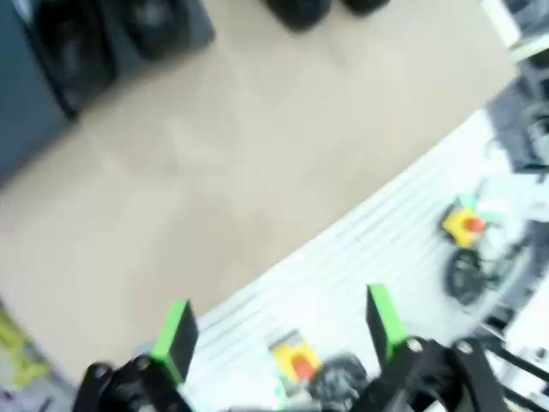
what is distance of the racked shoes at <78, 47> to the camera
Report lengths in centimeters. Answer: 23.7
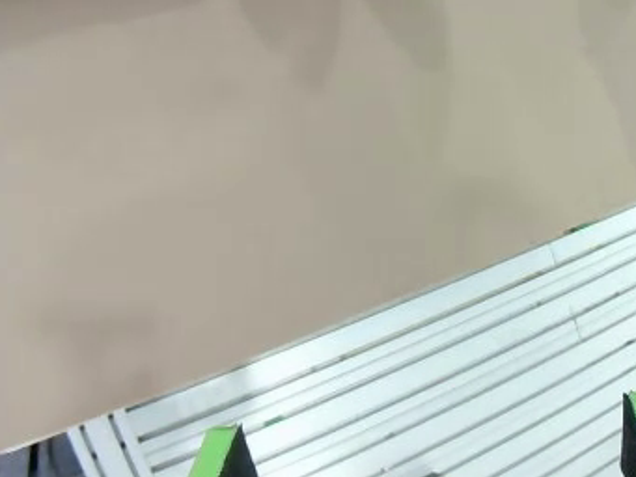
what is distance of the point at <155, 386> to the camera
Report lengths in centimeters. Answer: 47.0
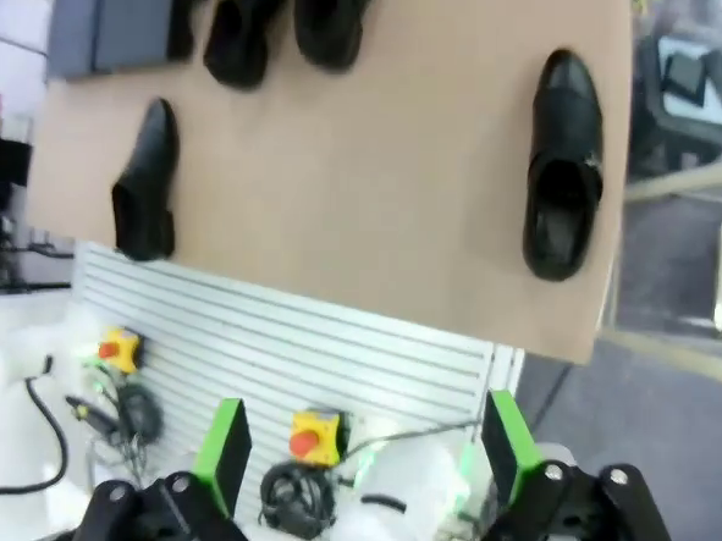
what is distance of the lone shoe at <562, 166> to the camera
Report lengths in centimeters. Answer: 42.2
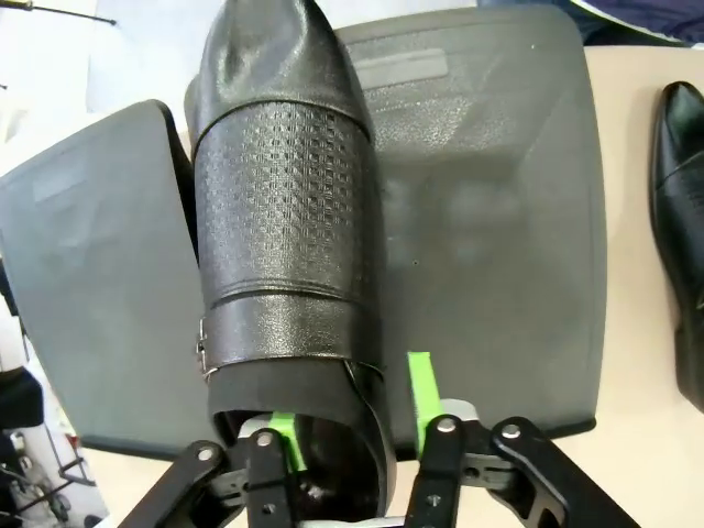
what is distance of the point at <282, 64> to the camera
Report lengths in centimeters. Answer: 12.6
